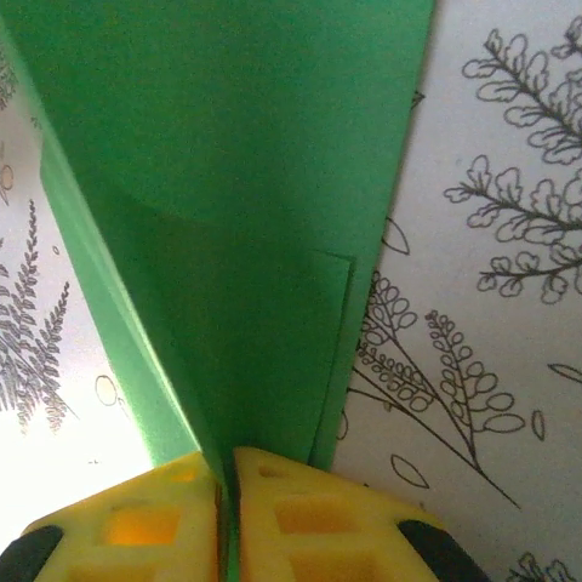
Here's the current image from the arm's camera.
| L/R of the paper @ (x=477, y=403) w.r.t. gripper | Right. |
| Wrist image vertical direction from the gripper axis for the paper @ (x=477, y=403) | Up. |
